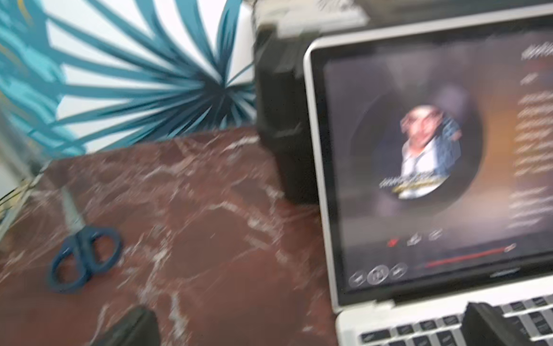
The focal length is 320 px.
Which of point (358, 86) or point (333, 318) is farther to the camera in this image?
point (333, 318)

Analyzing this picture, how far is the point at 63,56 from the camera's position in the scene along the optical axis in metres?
0.44

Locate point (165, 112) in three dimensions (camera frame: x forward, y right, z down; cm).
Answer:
(50.5, -16.7, -9.1)

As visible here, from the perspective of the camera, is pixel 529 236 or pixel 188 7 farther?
pixel 188 7

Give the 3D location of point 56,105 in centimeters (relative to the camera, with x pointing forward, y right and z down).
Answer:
(48.5, -31.0, -9.4)

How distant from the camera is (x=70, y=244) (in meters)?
0.38

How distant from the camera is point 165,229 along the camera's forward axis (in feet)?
1.26

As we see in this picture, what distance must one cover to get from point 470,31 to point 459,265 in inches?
7.06

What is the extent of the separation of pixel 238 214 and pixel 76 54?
30.0 cm

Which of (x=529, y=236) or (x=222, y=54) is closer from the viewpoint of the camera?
(x=529, y=236)

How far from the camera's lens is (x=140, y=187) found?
44.0 cm

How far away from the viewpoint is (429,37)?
18.9cm

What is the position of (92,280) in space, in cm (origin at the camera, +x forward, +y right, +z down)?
(35.6, -18.1, 9.7)

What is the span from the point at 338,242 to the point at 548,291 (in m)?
0.18

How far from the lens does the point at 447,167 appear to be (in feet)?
0.75

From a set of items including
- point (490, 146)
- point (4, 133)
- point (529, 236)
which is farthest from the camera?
point (4, 133)

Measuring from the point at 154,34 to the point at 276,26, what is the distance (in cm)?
22.8

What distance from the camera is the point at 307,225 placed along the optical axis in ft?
1.16

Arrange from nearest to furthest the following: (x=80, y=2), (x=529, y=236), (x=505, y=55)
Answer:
(x=505, y=55) < (x=529, y=236) < (x=80, y=2)

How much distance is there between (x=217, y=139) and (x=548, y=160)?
39.6cm

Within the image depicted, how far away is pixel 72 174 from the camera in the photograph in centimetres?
47.7

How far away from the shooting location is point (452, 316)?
260 mm

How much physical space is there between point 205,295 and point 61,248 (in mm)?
176
